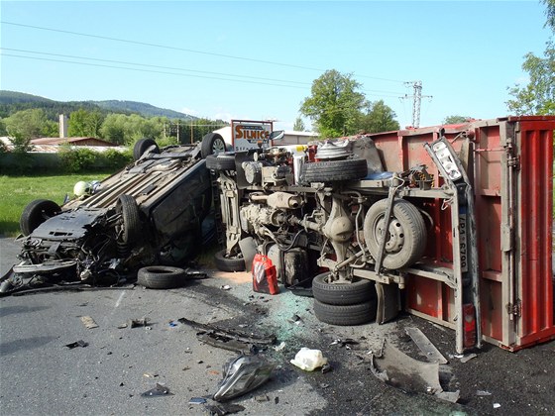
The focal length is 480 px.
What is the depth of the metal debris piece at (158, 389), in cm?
356.9
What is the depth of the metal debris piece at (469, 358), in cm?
388.9
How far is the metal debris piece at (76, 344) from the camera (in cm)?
460.4
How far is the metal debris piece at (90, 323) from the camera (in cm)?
526.6
